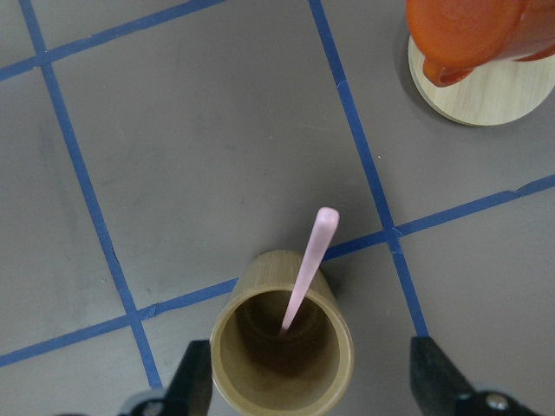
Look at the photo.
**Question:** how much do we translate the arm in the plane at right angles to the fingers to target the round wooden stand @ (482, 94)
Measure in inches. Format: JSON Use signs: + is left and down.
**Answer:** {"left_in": -6.0, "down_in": -5.3}

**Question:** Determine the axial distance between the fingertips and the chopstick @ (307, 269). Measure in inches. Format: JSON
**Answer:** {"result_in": 1.0}

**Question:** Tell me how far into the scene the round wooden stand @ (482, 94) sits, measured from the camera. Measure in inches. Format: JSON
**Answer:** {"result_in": 12.9}

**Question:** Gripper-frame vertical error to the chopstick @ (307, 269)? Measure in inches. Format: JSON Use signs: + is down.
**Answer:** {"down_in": -1.1}

